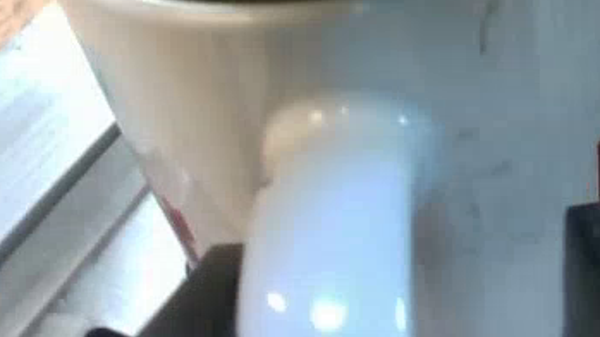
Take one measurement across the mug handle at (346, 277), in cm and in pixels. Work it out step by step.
Physical span ≈ 1.7 cm
Edges: (242, 273), (409, 280)
Apparent span = √((409 - 242)² + (280 - 273)²) = 167 px
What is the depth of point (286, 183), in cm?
11.3
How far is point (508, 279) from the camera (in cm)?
13.6
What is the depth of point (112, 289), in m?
0.206
